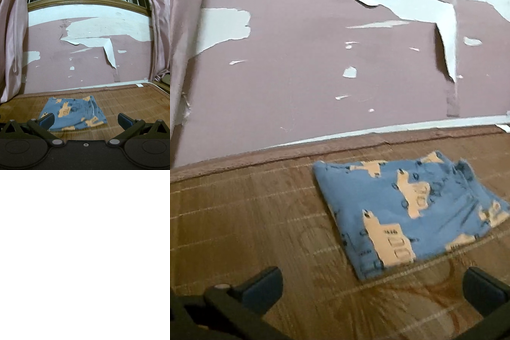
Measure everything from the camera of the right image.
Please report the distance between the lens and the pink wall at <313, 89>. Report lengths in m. 0.529 metres
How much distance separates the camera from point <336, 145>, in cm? 51.6 centimetres
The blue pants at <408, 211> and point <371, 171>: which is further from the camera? point <371, 171>
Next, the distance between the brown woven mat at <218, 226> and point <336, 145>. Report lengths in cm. 26.6 centimetres
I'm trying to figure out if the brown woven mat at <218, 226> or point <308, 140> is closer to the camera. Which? the brown woven mat at <218, 226>
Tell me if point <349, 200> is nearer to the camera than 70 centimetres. yes
